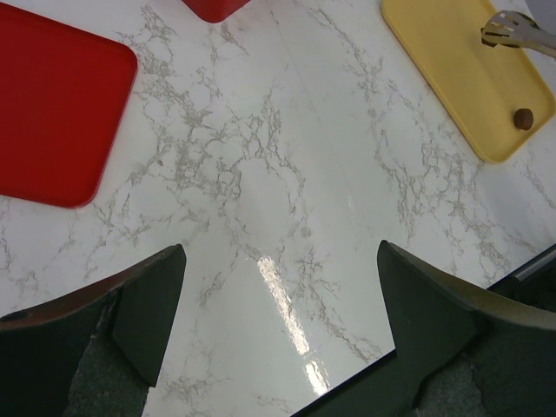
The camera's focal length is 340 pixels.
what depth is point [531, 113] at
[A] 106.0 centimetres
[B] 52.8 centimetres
B
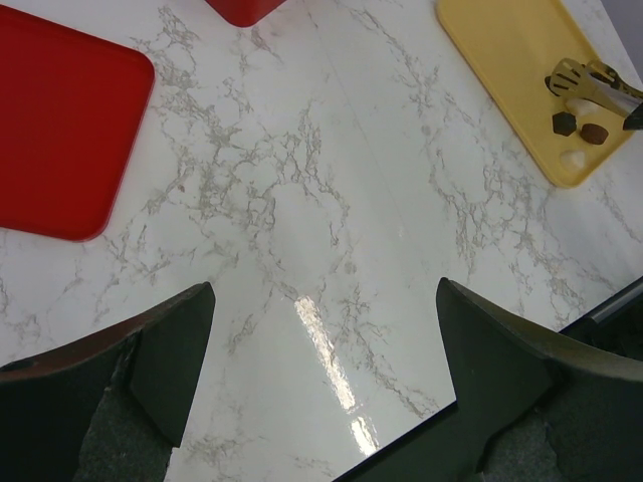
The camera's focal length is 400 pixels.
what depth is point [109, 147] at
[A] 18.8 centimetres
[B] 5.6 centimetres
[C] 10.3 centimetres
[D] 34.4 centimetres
D
